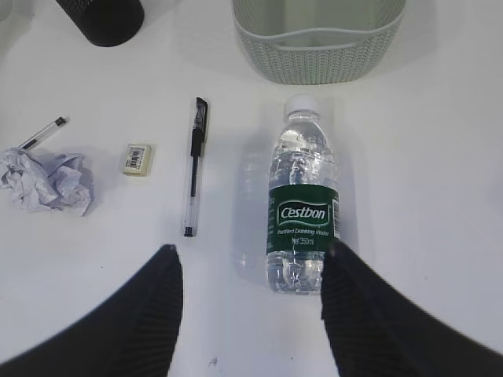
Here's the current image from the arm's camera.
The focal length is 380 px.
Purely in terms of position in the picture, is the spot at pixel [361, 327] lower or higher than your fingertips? In the picture, the spot at pixel [361, 327] appears lower than the fingertips.
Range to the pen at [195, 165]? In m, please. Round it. That's 0.39 m.
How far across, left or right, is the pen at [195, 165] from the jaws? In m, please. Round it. That's 0.05 m left.
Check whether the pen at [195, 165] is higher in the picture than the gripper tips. Yes.
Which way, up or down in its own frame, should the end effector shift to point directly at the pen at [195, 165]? It's down.
